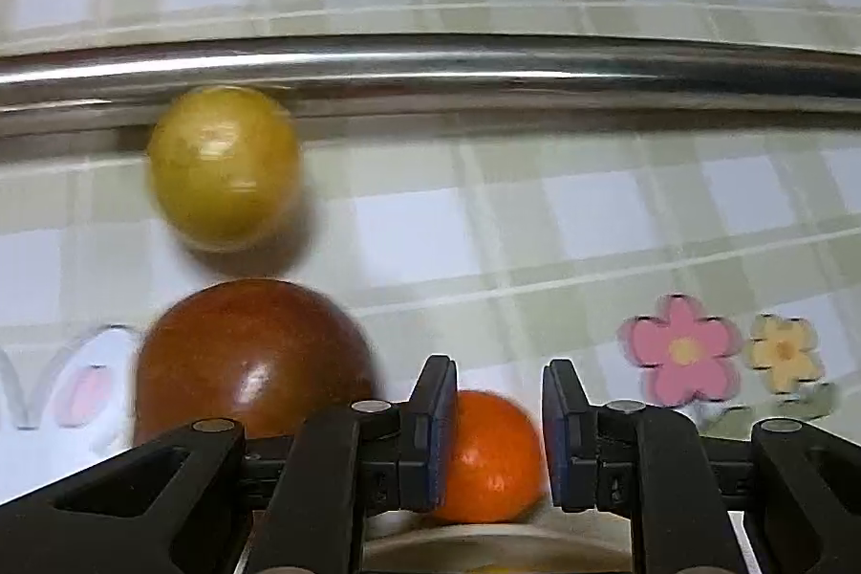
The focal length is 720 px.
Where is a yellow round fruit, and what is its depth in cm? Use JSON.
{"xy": [224, 165], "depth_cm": 18.2}
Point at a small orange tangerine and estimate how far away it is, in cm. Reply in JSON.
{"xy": [498, 463], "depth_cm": 15.0}
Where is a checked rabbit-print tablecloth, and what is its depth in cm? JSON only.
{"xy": [699, 228], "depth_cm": 25.3}
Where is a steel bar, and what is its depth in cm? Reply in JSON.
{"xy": [508, 69], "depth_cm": 23.7}
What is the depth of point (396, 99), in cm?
23.3
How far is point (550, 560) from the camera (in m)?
0.16
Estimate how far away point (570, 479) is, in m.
0.11
